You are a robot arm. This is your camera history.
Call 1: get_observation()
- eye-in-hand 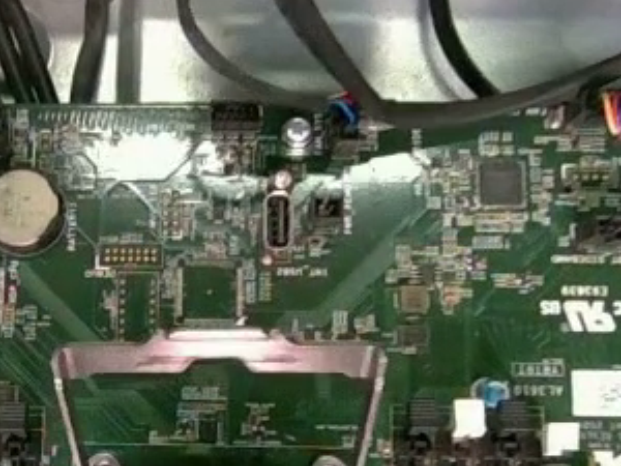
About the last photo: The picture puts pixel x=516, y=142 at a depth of two hundred twenty-six millimetres.
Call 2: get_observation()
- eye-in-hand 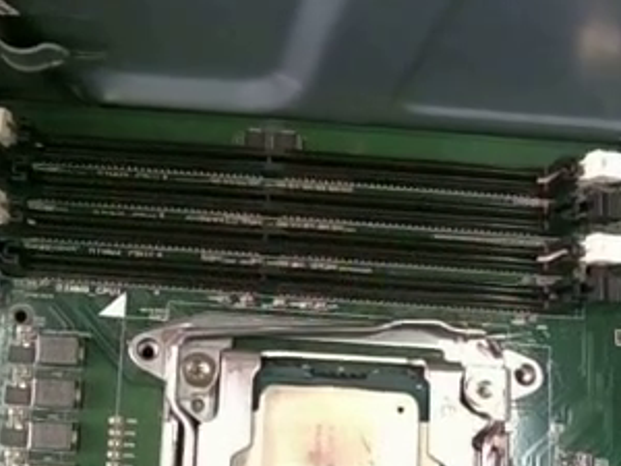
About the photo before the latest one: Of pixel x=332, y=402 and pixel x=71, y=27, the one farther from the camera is pixel x=71, y=27.
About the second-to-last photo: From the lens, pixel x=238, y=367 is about two hundred three millimetres away.
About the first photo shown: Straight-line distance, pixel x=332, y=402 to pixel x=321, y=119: seventy-four millimetres.
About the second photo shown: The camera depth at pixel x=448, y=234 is two hundred seventeen millimetres.
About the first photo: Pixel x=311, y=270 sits two hundred twelve millimetres from the camera.
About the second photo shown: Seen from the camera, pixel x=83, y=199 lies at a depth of two hundred two millimetres.
